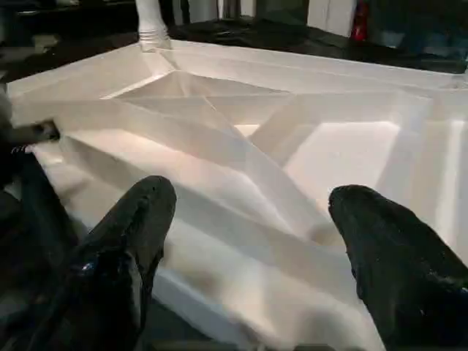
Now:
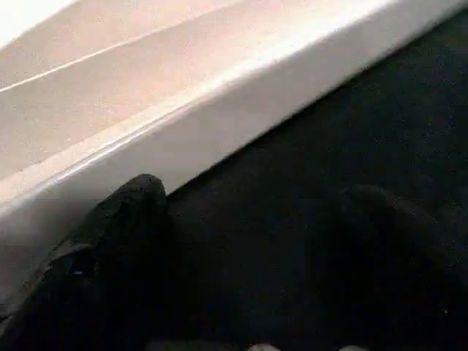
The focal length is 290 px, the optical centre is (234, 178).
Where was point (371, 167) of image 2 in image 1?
out of view
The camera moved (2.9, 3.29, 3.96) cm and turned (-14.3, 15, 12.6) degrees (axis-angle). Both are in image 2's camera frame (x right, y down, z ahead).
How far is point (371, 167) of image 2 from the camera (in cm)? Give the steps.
In image 1: out of view, so can't triangulate
Depth ≈ 13.3 cm
